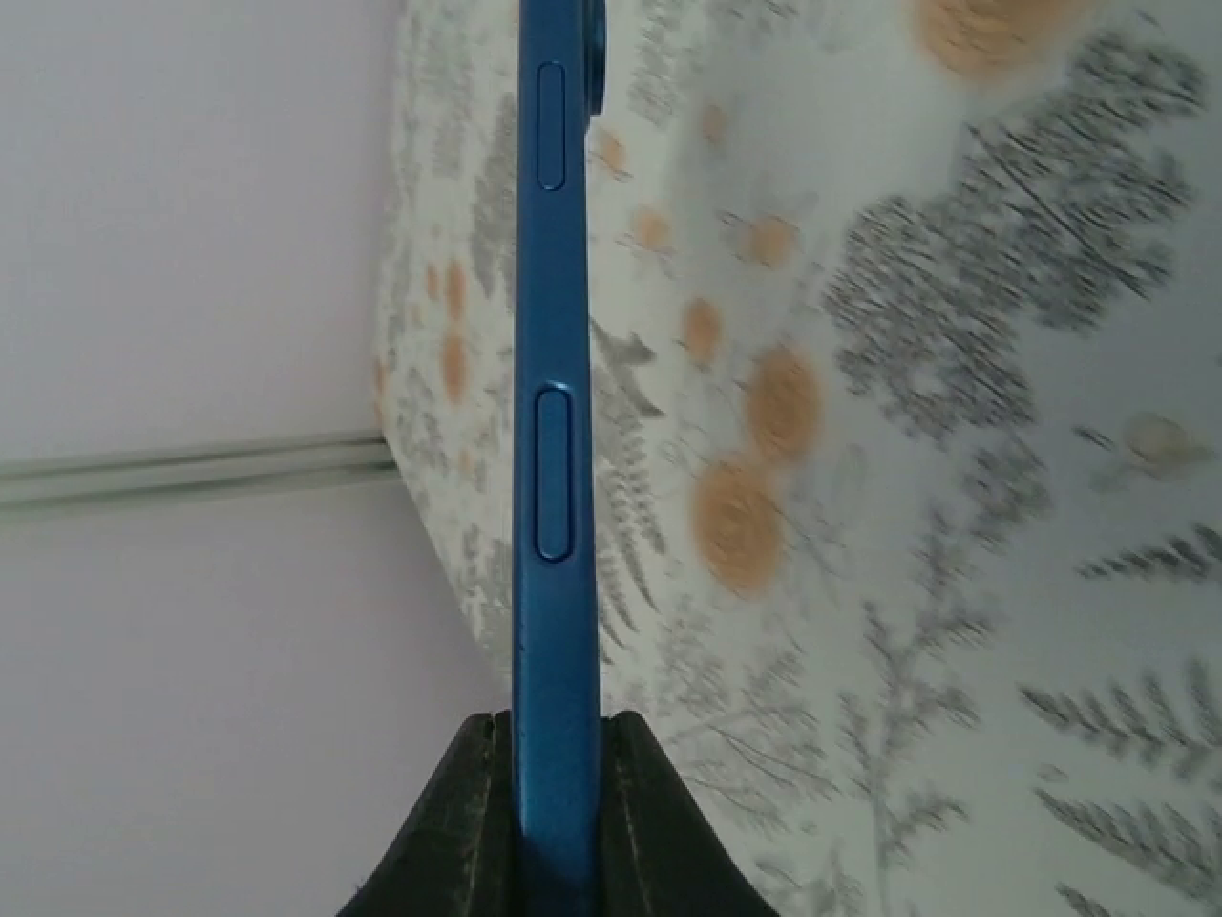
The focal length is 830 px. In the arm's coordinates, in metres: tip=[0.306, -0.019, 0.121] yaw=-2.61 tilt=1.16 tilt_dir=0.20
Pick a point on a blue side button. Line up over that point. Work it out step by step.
Blue side button: at (554, 415)
Going straight down, the gripper lands at: (1146, 615)
Gap right in the picture ≈ 0.007 m, after correcting for the viewing angle (in raw pixels, the point is left of the landing spot)
Gap up in the picture ≈ 0.040 m
Picture right, in the arm's axes = (cos(yaw), sin(yaw)) = (cos(-2.61), sin(-2.61)) = (-0.862, -0.507)
Picture up, in the arm's axes = (-sin(yaw), cos(yaw)) = (0.507, -0.862)
Move = gap right · picture right + gap up · picture up = 0.007 · (-0.862, -0.507) + 0.040 · (0.507, -0.862) = (0.014, -0.038) m
Goal = tip + move = (0.306, -0.019) + (0.014, -0.038) = (0.320, -0.057) m
Length of the move = √(0.014² + (-0.038)²) = 0.040 m
Lined up before moving (within 0.02 m)? 0.040 ≥ 0.02, so no
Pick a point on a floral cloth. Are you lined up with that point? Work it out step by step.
Floral cloth: at (970, 211)
Going straight down, the gripper lands at: (1146, 615)
Gap right in the picture ≈ -0.036 m
Gap up in the picture ≈ 0.071 m
Picture right, in the arm's axes = (cos(yaw), sin(yaw)) = (cos(-2.61), sin(-2.61)) = (-0.862, -0.507)
Picture up, in the arm's axes = (-sin(yaw), cos(yaw)) = (0.507, -0.862)
Move = gap right · picture right + gap up · picture up = -0.036 · (-0.862, -0.507) + 0.071 · (0.507, -0.862) = (0.067, -0.043) m
Goal = tip + move = (0.306, -0.019) + (0.067, -0.043) = (0.373, -0.062) m
Length of the move = √(0.067² + (-0.043)²) = 0.080 m
Lined up (within 0.02 m)? 0.080 ≥ 0.02, so no
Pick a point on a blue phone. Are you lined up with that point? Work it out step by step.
Blue phone: at (566, 835)
Going straight down, the gripper lands at: (1146, 615)
Gap right in the picture ≈ 0.021 m, after correcting for the viewing angle (in raw pixels, the point is left of the landing spot)
Gap up in the picture ≈ 0.004 m
Picture right, in the arm's axes = (cos(yaw), sin(yaw)) = (cos(-2.61), sin(-2.61)) = (-0.862, -0.507)
Picture up, in the arm's axes = (-sin(yaw), cos(yaw)) = (0.507, -0.862)
Move = gap right · picture right + gap up · picture up = 0.021 · (-0.862, -0.507) + 0.004 · (0.507, -0.862) = (-0.016, -0.014) m
Goal = tip + move = (0.306, -0.019) + (-0.016, -0.014) = (0.290, -0.033) m
Length of the move = √((-0.016)² + (-0.014)²) = 0.021 m
Lined up (within 0.02 m)? 0.021 ≥ 0.02, so no
